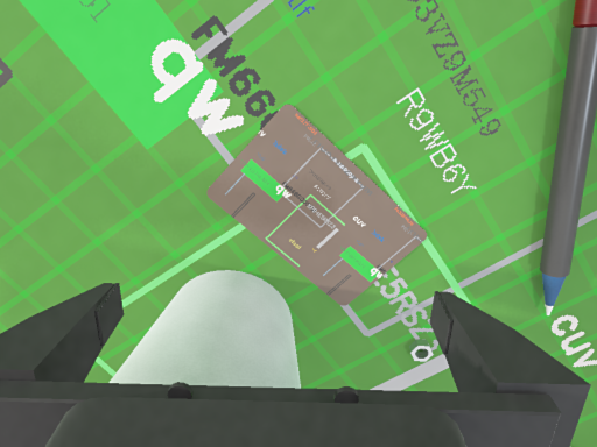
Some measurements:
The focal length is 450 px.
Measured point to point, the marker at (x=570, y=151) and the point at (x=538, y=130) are 1.5 centimeters apart.
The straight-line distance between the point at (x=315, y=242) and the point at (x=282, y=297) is 3.4 centimeters.
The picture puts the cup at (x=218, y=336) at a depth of 15.9 centimeters.
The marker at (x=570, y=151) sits 17.4 centimeters from the camera.
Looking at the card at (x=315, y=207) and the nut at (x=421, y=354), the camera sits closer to the card.
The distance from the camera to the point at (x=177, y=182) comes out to 19.6 centimeters.
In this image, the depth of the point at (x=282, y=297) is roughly 21.9 centimeters.
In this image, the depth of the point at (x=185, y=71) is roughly 17.6 centimeters.
